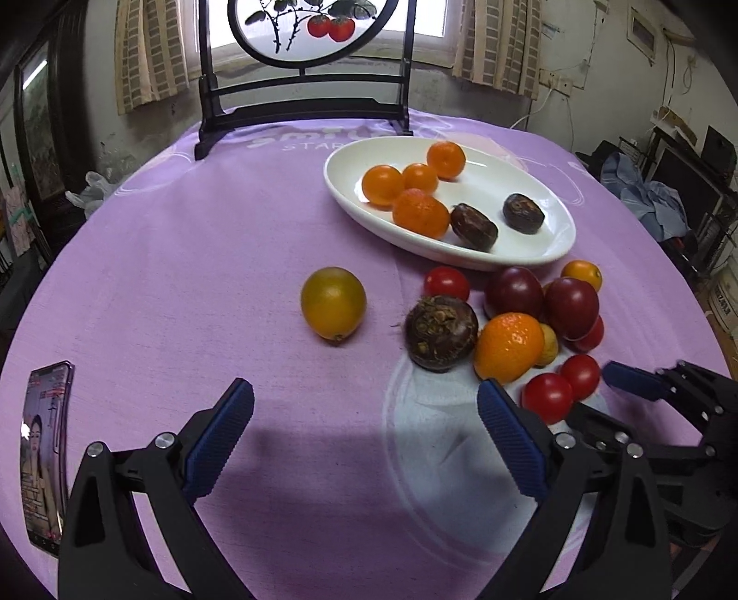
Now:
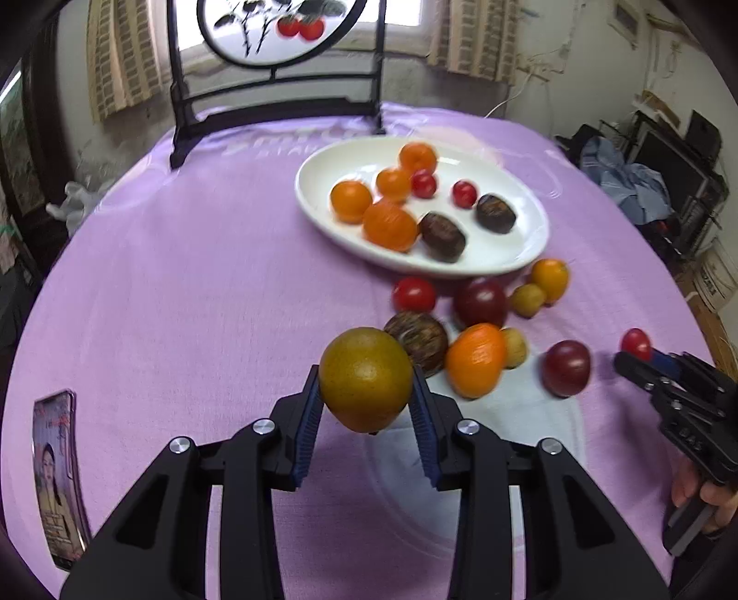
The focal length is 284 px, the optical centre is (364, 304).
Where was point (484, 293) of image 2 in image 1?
[518, 284]
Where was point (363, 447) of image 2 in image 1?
[385, 441]
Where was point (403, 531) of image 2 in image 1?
[425, 537]
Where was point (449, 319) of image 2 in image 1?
[480, 310]
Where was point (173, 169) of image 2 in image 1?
[197, 158]
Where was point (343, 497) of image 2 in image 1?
[360, 496]
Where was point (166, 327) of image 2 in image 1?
[179, 304]
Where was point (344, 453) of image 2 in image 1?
[363, 446]
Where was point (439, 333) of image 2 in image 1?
[471, 320]
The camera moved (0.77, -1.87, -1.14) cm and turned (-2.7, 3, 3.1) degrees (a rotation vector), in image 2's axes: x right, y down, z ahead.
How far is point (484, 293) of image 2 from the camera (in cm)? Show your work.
Same point in image 1: (518, 284)
Lens distortion: too large to triangulate
Estimated depth: about 17.0 cm
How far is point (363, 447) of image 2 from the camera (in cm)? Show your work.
Same point in image 1: (385, 441)
Lens distortion: too large to triangulate
Estimated depth: about 14.4 cm
